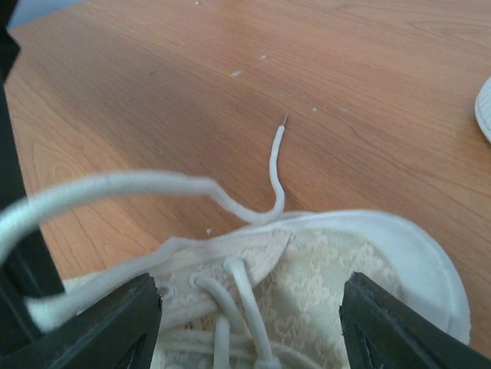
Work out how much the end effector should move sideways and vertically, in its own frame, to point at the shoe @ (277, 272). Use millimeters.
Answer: 13 mm to the right; 23 mm down
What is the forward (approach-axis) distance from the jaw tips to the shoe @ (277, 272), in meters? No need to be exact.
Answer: about 0.03 m
